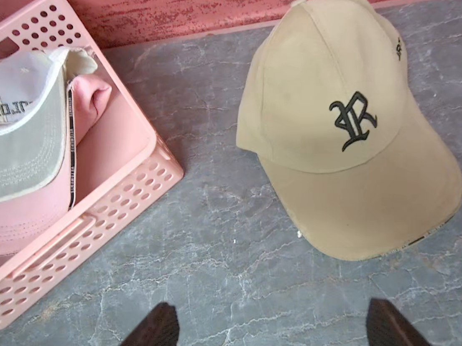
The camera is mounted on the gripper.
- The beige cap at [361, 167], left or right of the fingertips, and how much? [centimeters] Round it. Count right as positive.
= 8
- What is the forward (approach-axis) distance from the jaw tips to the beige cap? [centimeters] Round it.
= 17
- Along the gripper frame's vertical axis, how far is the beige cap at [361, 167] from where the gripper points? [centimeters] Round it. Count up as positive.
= -4
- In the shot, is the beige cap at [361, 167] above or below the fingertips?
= above
